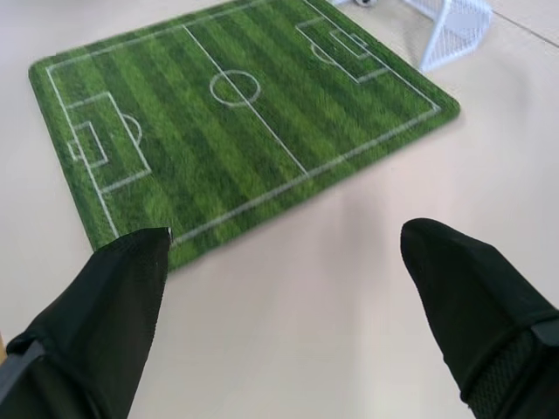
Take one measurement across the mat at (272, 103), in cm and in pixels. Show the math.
Physical size ≈ 22.2 cm
Endpoints: (66, 179), (399, 57)
Size in pixels = √((399 − 66)² + (179 − 57)²) = 355 px
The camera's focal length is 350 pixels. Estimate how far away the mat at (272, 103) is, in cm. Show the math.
Distance = focal length × physical size ÷ size in pixels = 350 × 22.2 ÷ 355 = 21.9 cm
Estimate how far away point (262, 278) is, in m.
0.15
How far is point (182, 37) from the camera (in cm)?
25.5
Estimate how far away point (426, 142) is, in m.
0.20
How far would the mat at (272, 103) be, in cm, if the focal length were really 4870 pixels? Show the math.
Distance = focal length × physical size ÷ size in pixels = 4870 × 22.2 ÷ 355 = 304.5 cm
